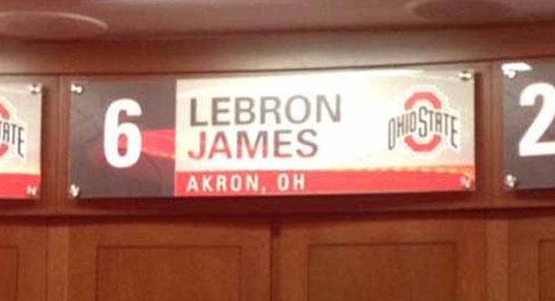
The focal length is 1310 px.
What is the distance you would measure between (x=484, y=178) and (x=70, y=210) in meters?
1.43

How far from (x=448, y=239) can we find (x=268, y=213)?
62cm

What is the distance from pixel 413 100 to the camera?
14.4ft

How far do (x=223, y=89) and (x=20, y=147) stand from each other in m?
0.75

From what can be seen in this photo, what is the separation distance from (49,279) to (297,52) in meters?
1.17

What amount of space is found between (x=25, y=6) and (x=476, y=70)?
148cm

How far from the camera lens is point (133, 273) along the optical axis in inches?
179

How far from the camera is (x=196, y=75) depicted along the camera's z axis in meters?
4.57

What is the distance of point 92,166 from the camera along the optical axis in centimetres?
457

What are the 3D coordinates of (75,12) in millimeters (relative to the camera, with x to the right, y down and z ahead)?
(-655, -447, 4256)

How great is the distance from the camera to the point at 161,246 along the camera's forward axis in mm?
4560

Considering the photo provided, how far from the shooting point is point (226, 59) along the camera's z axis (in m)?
4.56

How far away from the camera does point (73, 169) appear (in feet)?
15.1

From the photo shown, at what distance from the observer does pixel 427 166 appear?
4340mm

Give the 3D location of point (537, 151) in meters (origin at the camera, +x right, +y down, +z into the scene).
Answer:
(0.84, 0.00, 4.23)

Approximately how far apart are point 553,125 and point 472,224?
16.7 inches

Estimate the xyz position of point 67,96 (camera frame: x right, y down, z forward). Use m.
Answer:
(-0.74, -0.19, 4.63)

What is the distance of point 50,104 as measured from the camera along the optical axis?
182 inches
